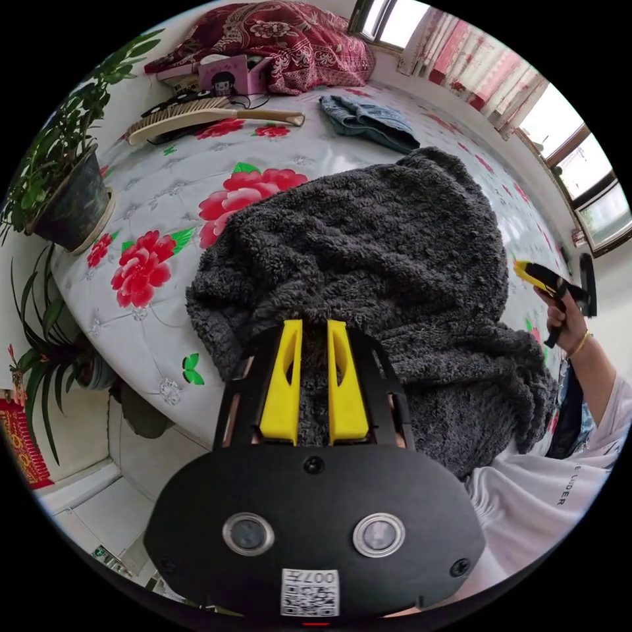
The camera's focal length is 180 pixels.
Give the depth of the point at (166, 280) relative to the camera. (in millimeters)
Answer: I'd say 168 millimeters.
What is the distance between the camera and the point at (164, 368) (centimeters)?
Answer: Looks like 14.9 centimeters.
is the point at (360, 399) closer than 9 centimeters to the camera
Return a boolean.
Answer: true
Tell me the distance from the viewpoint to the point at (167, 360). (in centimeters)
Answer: It's about 15.1 centimeters away.
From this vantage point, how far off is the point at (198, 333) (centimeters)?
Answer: Roughly 15.8 centimeters.
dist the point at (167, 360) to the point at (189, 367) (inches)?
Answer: Around 1.2 inches, point to point.
